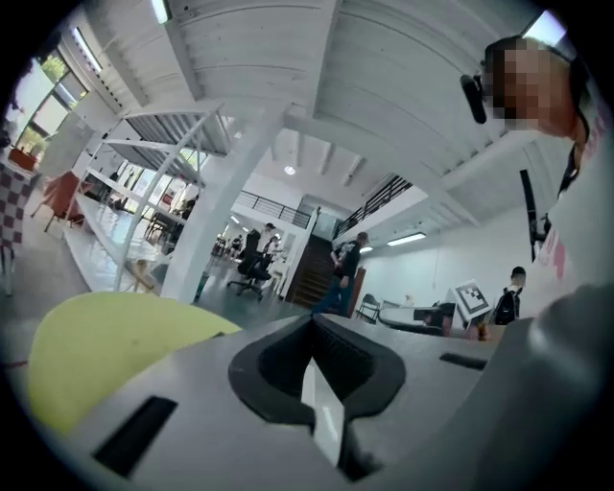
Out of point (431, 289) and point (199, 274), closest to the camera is point (199, 274).
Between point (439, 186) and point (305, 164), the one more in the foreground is point (439, 186).
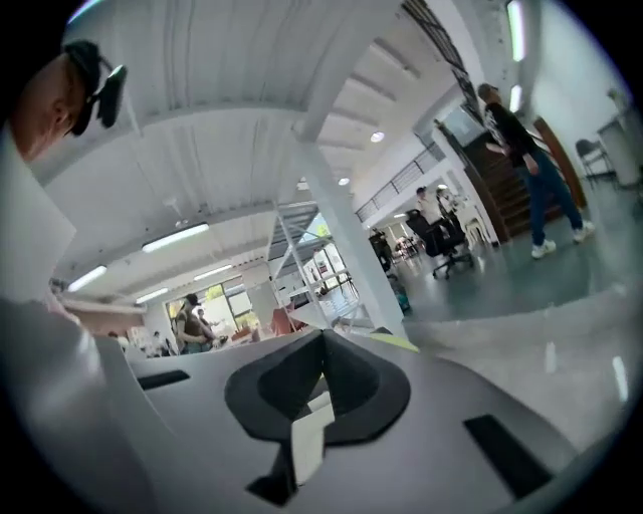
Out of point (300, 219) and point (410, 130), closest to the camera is point (300, 219).
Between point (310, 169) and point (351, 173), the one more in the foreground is point (310, 169).
